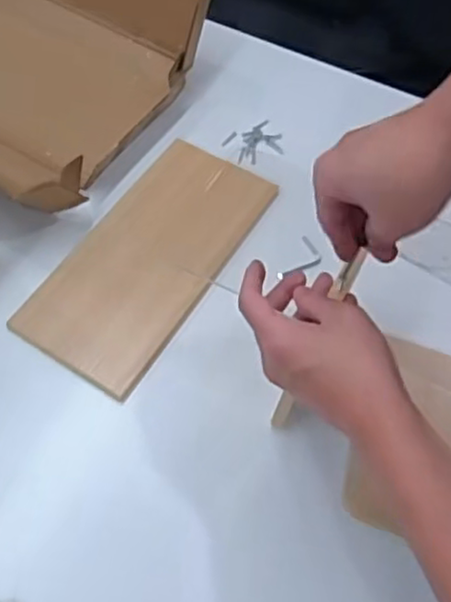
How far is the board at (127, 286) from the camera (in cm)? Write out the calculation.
Edges: (219, 158), (63, 366)
Actual span ≈ 30.9 cm
Apparent span = √((219 − 63)² + (366 − 158)²) = 260 px
Focal length ≈ 670 px
Depth = focal length × actual span / apparent span = 670 × 30.9 / 260 = 79.6 cm
